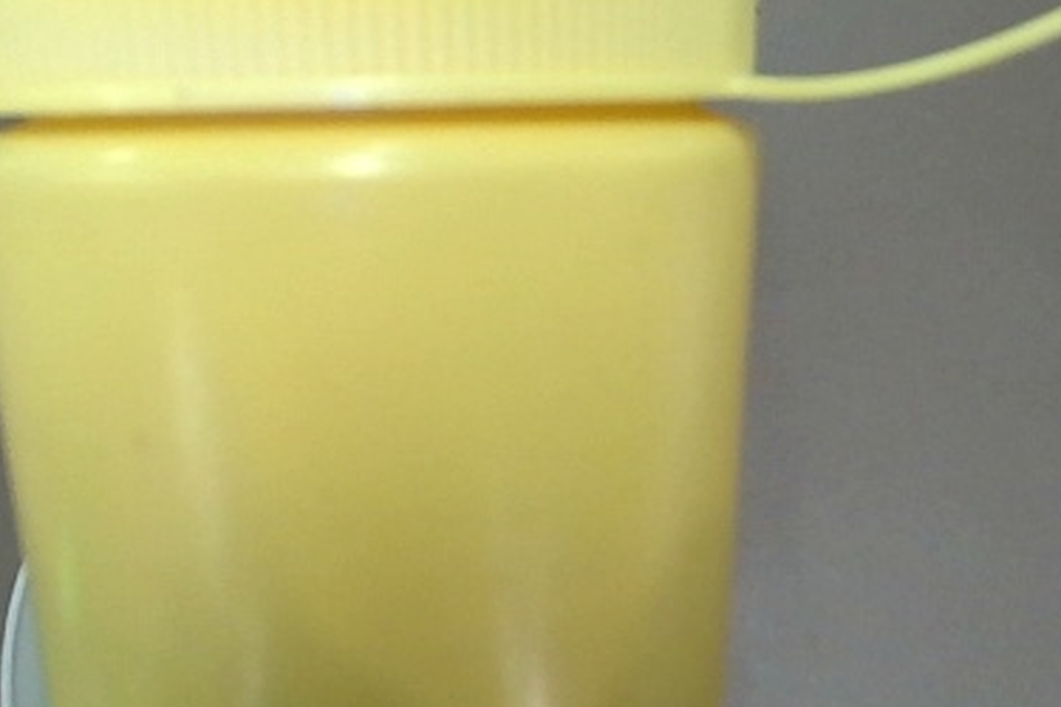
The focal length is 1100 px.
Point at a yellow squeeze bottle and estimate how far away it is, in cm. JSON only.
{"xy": [360, 221], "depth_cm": 6.7}
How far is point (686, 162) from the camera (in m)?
0.073
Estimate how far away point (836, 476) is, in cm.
33.2
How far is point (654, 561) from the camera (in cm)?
7.9
